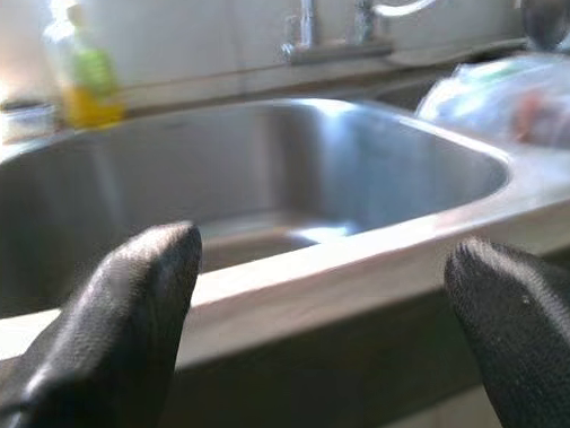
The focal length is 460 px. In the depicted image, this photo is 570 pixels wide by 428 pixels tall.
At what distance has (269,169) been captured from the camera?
26.32 inches

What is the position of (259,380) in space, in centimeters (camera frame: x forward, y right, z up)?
(18.2, -1.0, -6.5)

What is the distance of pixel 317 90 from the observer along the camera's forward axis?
26.44 inches

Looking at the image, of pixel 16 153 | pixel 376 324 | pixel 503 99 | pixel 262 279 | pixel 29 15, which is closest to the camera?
pixel 376 324

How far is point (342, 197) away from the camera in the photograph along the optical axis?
626 mm

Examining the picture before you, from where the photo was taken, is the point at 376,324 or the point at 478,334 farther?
the point at 376,324

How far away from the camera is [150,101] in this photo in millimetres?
661

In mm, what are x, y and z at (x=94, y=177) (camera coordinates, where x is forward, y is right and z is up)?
(592, -246, 47)

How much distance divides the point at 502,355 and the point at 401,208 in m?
0.45

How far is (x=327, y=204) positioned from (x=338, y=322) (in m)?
0.47

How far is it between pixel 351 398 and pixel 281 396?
3.6cm

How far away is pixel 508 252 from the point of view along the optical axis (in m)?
0.09

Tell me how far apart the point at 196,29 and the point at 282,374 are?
1.894 ft

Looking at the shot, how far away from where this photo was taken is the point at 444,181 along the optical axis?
0.44 meters

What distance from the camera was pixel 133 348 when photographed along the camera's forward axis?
2.58 inches

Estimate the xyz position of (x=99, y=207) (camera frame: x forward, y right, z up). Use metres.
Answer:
(0.601, -0.242, 0.009)

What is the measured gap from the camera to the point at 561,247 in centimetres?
21.6

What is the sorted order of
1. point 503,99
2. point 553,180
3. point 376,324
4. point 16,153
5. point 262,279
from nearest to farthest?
point 376,324 → point 262,279 → point 553,180 → point 503,99 → point 16,153

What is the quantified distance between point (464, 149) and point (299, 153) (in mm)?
279

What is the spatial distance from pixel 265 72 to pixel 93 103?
0.26 metres

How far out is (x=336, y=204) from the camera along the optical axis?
639 millimetres

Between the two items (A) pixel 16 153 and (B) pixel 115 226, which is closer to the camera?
(A) pixel 16 153

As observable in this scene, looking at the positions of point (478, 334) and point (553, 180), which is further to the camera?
point (553, 180)
